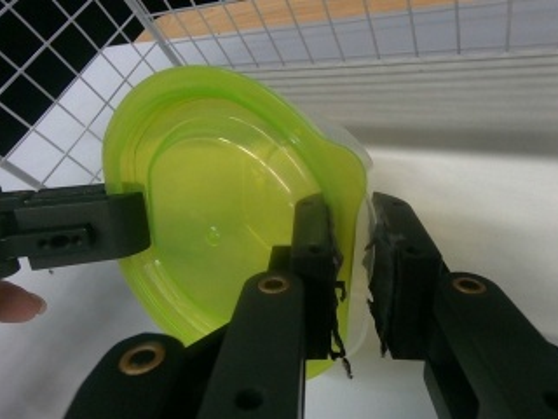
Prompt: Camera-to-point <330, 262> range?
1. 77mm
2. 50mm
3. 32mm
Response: 1

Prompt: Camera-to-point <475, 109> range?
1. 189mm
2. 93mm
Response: 1

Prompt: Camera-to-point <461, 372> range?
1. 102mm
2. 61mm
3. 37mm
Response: 2

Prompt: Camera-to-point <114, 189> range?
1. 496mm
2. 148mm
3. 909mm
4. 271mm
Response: 2

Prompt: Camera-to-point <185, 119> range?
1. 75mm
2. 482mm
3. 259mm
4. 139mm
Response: 4

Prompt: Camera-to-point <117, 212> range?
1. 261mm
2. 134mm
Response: 2

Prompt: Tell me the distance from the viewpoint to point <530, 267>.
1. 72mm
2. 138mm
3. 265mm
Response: 2

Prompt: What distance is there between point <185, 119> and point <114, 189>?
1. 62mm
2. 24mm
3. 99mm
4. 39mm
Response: 4

